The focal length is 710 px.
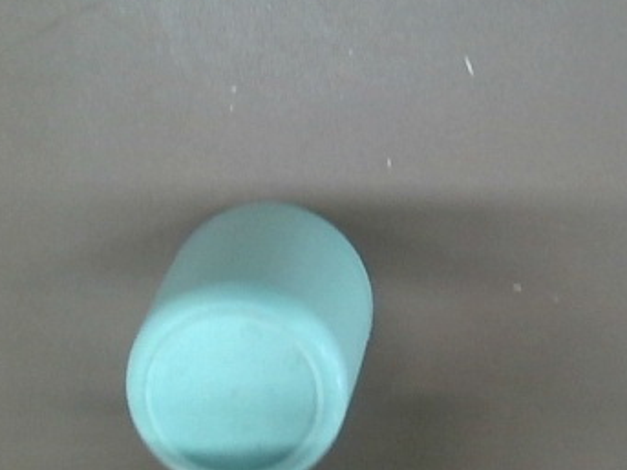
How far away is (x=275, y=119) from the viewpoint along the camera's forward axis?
24.3 centimetres

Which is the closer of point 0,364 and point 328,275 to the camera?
point 328,275

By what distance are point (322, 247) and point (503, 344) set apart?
8.0cm

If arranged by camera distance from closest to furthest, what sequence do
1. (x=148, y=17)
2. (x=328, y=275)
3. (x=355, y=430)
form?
1. (x=328, y=275)
2. (x=148, y=17)
3. (x=355, y=430)

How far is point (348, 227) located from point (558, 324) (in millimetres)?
84

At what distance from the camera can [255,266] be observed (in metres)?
0.189

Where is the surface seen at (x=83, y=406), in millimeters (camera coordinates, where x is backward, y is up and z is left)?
(-264, -64, 85)

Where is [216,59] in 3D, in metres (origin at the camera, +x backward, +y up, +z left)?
(-0.241, 0.059, 0.032)

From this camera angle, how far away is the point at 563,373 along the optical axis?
0.832 feet

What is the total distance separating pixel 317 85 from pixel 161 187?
0.064 m

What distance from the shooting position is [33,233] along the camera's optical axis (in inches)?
10.00

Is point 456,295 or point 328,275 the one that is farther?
point 456,295

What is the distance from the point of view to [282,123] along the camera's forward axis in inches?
9.59

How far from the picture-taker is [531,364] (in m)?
0.254

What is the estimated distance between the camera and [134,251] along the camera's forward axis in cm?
25.4

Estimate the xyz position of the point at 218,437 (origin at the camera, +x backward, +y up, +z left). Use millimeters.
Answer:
(-176, -51, 24)

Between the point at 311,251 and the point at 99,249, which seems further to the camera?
the point at 99,249

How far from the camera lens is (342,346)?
0.183m

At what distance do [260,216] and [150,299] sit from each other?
0.054 metres

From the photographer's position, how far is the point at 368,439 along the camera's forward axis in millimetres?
262

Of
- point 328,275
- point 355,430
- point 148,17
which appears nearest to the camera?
point 328,275

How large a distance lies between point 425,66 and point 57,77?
12.4cm

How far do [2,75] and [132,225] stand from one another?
6.6cm
